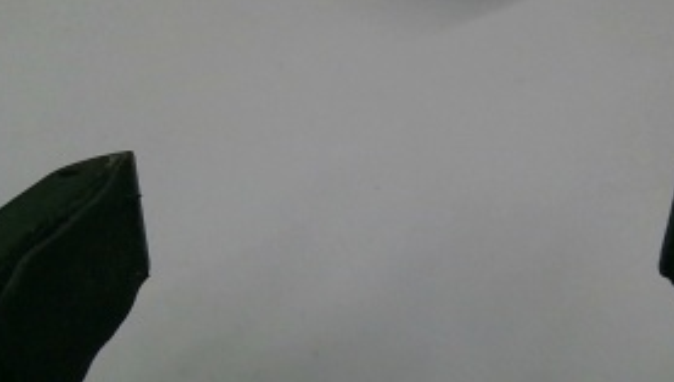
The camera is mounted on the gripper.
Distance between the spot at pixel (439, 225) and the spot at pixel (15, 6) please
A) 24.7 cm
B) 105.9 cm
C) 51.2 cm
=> A
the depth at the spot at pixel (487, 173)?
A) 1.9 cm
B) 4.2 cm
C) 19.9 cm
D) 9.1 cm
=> C
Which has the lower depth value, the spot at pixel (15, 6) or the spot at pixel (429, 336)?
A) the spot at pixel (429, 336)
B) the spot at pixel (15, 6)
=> A
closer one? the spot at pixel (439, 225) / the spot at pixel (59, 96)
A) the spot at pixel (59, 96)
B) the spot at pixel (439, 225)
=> B
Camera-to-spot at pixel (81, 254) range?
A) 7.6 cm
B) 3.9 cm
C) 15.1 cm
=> A
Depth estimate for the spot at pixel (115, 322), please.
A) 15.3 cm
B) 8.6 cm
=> B
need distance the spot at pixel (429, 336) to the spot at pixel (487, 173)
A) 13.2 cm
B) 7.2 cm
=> B
